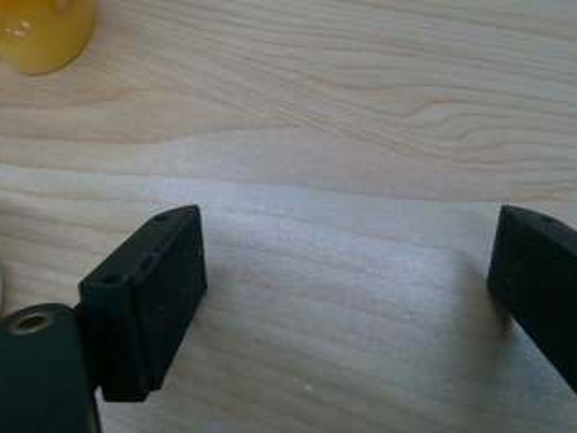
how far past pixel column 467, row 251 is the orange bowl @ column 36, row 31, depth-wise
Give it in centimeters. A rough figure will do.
3 centimeters.
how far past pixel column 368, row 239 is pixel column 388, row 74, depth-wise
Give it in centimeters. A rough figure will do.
3 centimeters.
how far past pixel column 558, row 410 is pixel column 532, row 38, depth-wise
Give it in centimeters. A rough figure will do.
6 centimeters.
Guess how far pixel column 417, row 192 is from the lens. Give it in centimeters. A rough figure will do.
11 centimeters.
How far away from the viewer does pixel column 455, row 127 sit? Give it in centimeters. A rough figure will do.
12 centimeters.
